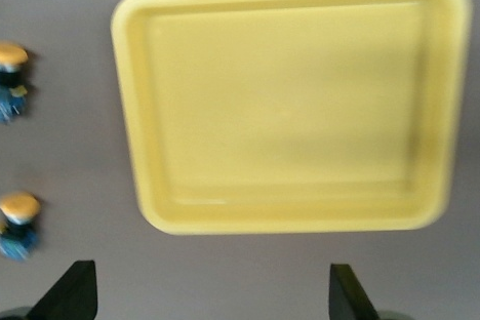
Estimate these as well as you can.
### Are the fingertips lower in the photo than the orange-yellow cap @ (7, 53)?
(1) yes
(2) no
1

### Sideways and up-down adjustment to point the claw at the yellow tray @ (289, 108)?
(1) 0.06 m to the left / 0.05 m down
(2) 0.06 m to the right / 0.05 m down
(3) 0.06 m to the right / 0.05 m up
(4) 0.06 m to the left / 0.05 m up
3

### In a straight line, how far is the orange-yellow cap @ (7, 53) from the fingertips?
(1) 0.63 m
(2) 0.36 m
2

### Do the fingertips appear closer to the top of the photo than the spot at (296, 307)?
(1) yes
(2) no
1

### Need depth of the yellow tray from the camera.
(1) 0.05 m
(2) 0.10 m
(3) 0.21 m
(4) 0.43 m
4

